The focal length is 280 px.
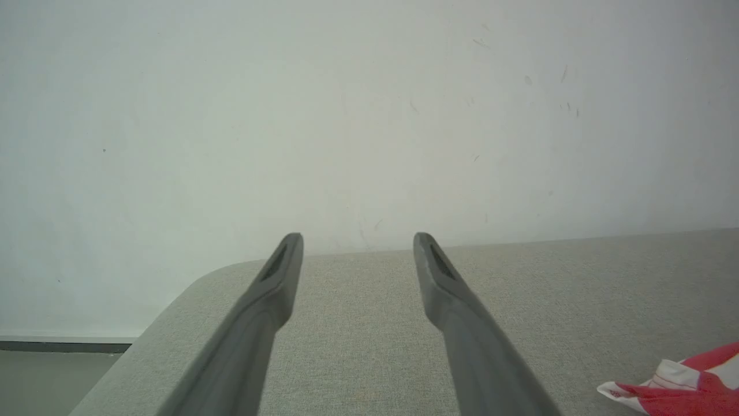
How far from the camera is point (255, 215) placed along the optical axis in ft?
2.059

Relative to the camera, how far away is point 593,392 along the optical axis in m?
0.218

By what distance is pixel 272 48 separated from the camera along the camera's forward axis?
49.4cm

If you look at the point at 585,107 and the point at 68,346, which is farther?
the point at 68,346

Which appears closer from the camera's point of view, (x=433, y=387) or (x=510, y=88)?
(x=433, y=387)

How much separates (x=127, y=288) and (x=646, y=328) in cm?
104.1

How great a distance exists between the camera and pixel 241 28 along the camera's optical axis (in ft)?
1.585

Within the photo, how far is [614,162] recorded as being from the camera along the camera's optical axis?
53.1 centimetres

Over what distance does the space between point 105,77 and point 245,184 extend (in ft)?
1.081

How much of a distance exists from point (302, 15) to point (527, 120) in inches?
17.33

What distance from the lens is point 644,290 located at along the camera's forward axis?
0.316 meters

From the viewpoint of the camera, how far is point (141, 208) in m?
0.636

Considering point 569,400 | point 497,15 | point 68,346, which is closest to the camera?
point 569,400

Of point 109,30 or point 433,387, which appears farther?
point 109,30

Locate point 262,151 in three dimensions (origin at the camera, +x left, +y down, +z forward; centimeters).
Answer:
(21.1, -13.9, 56.9)

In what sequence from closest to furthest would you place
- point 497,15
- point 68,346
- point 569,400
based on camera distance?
point 569,400 → point 497,15 → point 68,346

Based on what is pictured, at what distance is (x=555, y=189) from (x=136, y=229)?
0.936 metres

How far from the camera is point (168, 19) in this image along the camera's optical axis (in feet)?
1.580

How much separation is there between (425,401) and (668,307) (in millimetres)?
293

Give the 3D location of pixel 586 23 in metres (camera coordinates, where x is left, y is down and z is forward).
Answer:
(-0.369, -0.332, 0.451)

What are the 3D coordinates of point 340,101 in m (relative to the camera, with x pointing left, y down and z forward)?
(0.050, -0.221, 0.523)

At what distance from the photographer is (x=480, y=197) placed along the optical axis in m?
0.578

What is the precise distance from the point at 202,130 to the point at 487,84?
0.549m
